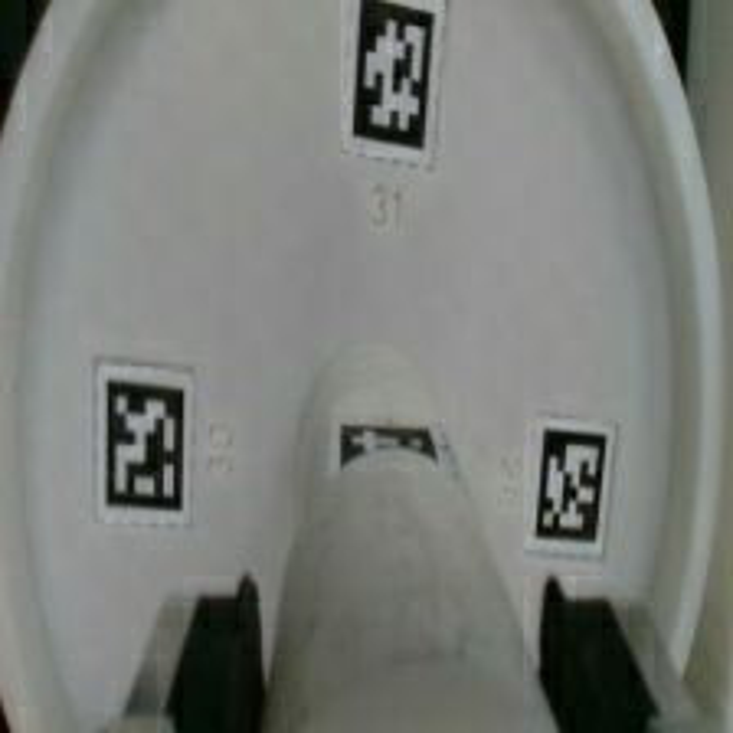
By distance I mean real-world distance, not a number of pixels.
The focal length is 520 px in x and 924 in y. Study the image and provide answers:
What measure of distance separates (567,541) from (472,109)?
84 mm

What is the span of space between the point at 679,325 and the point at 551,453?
1.70 inches

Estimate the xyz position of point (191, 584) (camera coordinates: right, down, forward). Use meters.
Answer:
(-0.053, 0.037, 0.152)

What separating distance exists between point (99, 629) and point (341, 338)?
0.277 feet

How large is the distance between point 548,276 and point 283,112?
0.083m

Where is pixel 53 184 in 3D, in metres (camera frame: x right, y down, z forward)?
(-0.083, -0.026, 0.135)

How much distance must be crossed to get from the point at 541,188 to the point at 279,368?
0.083m

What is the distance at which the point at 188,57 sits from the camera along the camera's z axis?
0.136 meters

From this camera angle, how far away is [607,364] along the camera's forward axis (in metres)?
0.163

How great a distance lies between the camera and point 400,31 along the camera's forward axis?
0.468 ft

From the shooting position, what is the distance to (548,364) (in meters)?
0.161

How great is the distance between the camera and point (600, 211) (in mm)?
157

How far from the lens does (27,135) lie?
131 millimetres

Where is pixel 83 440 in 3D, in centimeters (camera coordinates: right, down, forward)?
(-7.9, 1.2, 14.3)

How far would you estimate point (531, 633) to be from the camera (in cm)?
17.1

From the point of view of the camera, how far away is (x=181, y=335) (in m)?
0.144

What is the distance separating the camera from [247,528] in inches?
6.03

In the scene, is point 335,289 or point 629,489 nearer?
point 335,289

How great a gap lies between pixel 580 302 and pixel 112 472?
0.140 m

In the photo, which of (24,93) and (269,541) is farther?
(269,541)

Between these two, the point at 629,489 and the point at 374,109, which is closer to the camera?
the point at 374,109
